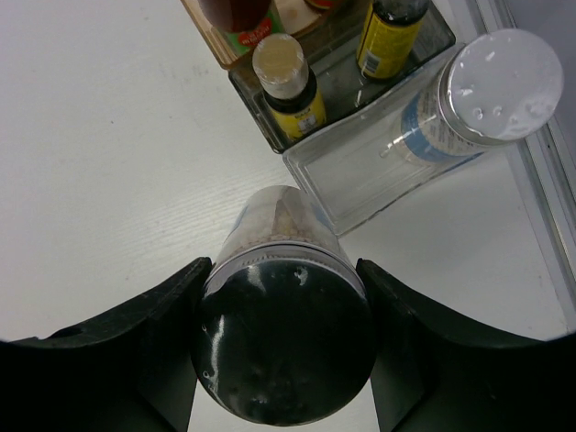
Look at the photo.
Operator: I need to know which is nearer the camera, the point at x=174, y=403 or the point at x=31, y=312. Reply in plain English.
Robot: It's the point at x=174, y=403.
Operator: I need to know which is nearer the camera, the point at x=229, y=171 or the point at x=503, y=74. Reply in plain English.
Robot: It's the point at x=503, y=74.
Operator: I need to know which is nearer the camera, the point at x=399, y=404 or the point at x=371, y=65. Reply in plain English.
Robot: It's the point at x=399, y=404.
